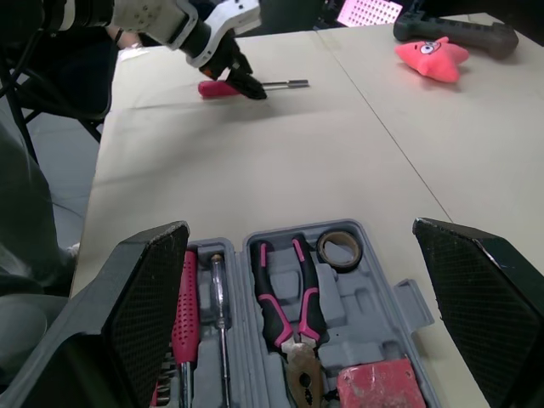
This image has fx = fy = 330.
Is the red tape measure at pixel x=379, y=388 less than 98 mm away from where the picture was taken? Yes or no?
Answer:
No
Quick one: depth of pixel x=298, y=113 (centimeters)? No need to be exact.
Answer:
49 cm
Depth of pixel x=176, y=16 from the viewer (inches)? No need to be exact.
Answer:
16 in
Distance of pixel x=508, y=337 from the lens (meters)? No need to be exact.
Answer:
0.06 m
